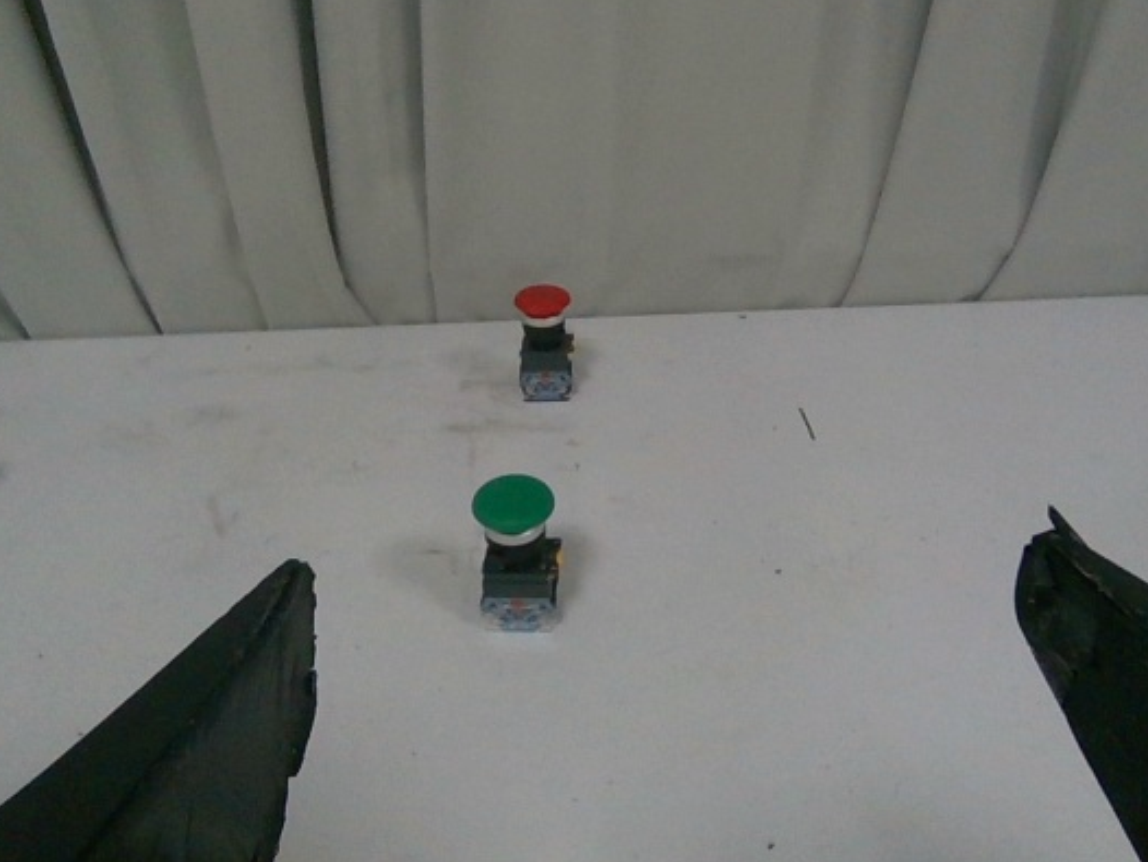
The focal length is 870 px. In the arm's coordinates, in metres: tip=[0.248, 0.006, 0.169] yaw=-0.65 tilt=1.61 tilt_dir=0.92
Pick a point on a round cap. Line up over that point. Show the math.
Round cap: at (511, 505)
Going straight down, the gripper lands: below the image
Gap right in the image: about -0.040 m
Gap up in the image: about 0.247 m
Image right, in the arm's axes = (cos(yaw), sin(yaw)) = (cos(-0.65), sin(-0.65)) = (0.796, -0.605)
Image up, in the arm's axes = (-sin(yaw), cos(yaw)) = (0.605, 0.796)
Move = gap right * image right + gap up * image up = -0.040 * (0.796, -0.605) + 0.247 * (0.605, 0.796) = (0.118, 0.221) m
Goal = tip + move = (0.248, 0.006) + (0.118, 0.221) = (0.366, 0.227) m
Distance to move = sqrt(0.118^2 + 0.221^2) = 0.251 m
Lined up already (within 0.02 m)? 0.251 >= 0.02, so no
